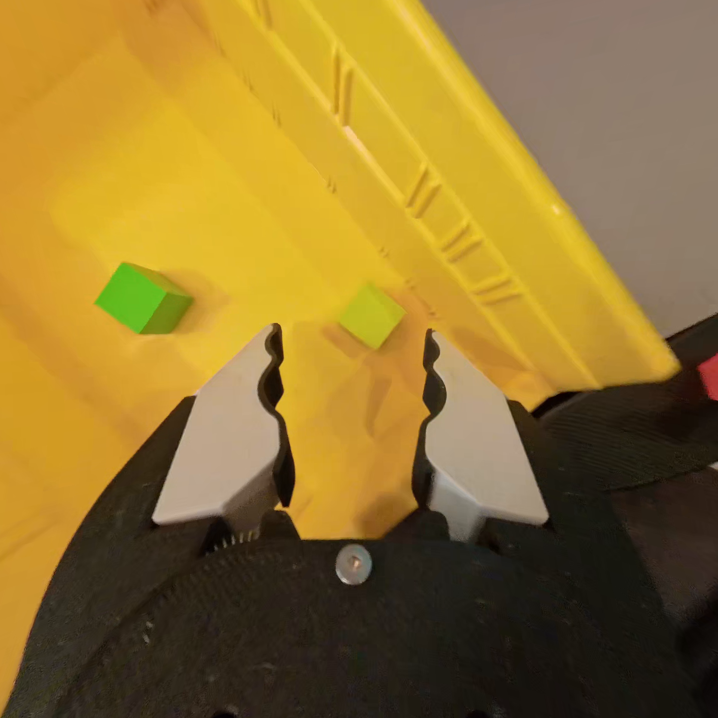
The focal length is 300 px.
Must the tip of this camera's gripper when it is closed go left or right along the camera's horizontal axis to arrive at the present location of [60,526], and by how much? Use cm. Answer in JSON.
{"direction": "left", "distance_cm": 12.4}

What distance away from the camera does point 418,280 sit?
16.3 centimetres

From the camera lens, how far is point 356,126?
118mm

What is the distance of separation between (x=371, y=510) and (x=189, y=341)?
136 mm

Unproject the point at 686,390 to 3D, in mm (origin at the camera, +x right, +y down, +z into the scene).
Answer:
(210, 20, 193)

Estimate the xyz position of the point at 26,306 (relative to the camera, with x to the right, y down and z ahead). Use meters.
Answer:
(-0.185, -0.029, 0.167)

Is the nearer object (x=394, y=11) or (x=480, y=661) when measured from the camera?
(x=480, y=661)

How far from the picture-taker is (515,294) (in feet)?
0.356

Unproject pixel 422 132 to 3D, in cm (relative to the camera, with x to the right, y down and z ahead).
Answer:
(2.0, -7.1, 9.4)

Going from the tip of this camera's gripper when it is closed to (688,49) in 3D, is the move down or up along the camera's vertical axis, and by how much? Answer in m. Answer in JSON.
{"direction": "up", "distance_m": 0.169}

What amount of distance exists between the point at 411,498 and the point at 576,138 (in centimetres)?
22.6

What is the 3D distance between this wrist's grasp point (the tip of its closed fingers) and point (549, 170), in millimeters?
152

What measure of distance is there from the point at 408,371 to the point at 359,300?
5.6cm

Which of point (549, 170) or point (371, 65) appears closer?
point (371, 65)

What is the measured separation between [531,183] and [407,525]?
0.148 meters

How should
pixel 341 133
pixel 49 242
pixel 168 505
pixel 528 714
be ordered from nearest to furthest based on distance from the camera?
pixel 528 714
pixel 168 505
pixel 341 133
pixel 49 242

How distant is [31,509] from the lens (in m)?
0.122

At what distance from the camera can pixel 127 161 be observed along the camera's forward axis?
0.164 metres

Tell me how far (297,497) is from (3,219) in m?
0.223

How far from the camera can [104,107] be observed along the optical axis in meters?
0.162

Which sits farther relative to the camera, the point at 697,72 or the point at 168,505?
the point at 697,72

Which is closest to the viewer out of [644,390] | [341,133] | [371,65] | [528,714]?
[528,714]

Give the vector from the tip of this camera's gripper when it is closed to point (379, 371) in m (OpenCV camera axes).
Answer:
(0.012, 0.022, 0.028)

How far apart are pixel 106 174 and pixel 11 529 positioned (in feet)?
0.566

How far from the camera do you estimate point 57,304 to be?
0.552 ft

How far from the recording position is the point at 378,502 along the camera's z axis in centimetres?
15.0

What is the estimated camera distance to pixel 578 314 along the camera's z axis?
0.305ft
